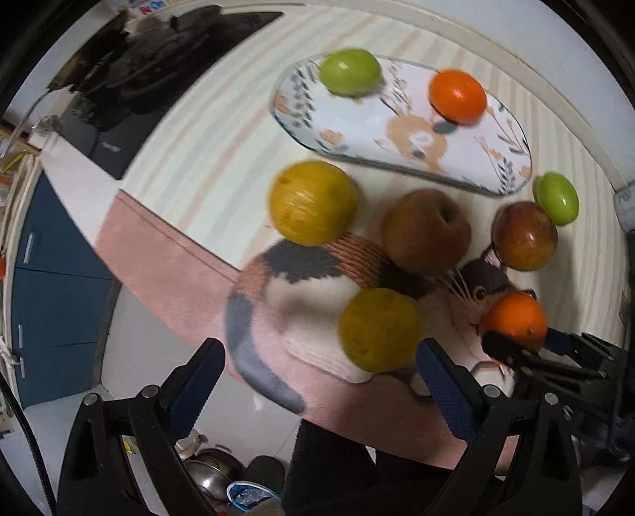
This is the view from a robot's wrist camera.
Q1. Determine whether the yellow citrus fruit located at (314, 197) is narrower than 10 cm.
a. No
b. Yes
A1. b

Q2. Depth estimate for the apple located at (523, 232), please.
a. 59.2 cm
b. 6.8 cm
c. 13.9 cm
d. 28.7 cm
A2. c

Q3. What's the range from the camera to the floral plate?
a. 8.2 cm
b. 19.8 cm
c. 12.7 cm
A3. b

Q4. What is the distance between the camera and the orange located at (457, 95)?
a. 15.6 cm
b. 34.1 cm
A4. a

